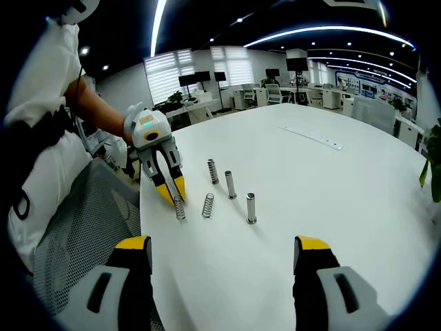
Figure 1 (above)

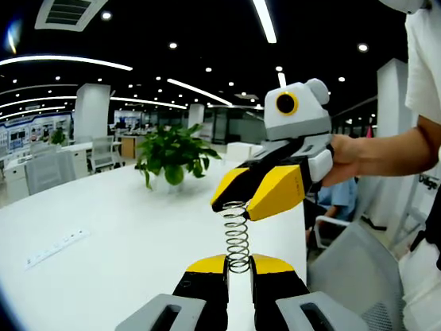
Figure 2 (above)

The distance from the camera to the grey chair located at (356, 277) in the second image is 17 cm.
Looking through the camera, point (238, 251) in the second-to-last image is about 19 cm away.
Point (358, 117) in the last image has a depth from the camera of 380 cm.
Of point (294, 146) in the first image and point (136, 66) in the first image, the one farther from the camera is point (136, 66) in the first image.
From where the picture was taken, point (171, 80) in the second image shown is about 480 cm away.
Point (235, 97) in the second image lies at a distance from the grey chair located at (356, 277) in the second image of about 615 cm.
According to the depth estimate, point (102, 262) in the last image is 28 cm from the camera.
